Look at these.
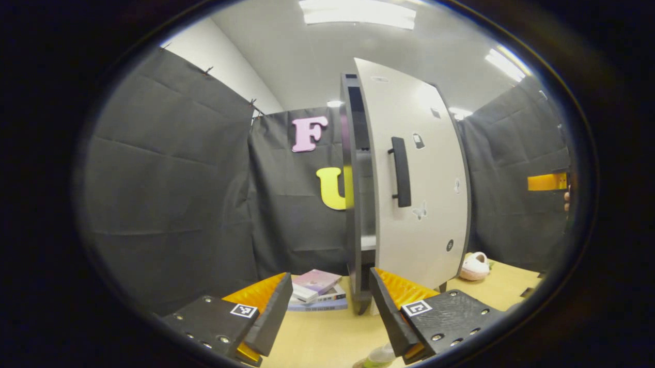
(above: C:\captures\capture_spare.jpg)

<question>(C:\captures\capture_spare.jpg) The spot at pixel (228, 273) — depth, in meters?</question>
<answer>0.70</answer>
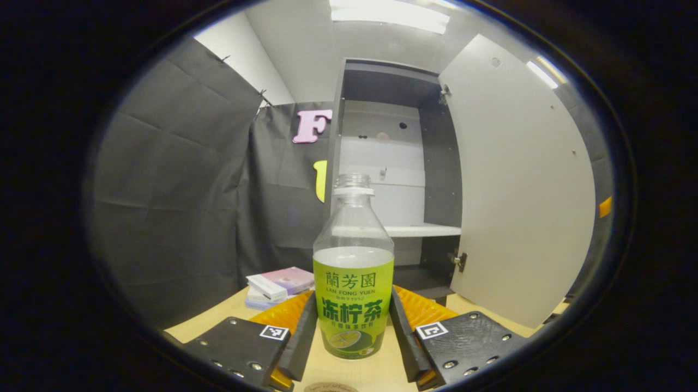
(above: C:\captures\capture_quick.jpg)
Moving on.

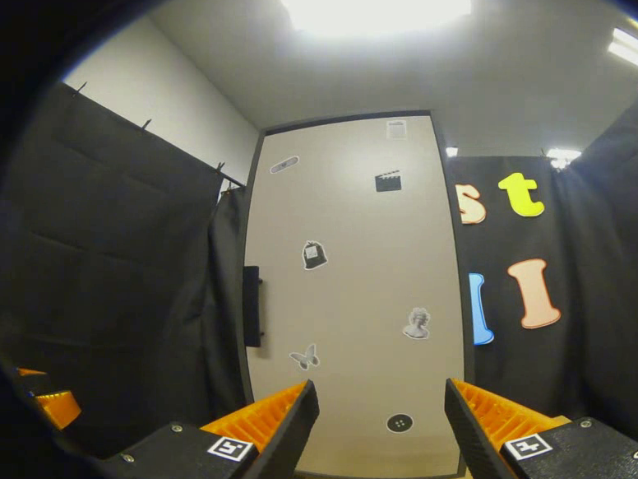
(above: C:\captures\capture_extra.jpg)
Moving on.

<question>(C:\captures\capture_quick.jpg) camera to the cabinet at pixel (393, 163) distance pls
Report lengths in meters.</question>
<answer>0.72</answer>
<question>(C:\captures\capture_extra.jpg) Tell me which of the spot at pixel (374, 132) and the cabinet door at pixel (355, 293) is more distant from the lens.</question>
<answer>spot at pixel (374, 132)</answer>
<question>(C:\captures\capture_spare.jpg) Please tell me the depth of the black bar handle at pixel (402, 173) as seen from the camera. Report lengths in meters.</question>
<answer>0.24</answer>
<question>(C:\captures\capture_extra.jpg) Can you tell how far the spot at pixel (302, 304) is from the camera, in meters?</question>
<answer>0.41</answer>
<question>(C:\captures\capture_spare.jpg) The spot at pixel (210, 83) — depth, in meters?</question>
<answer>0.70</answer>
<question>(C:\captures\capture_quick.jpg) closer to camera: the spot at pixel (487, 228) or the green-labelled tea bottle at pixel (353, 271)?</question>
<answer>green-labelled tea bottle at pixel (353, 271)</answer>
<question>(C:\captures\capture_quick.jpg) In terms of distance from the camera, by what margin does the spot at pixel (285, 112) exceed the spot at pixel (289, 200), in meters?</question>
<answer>0.21</answer>
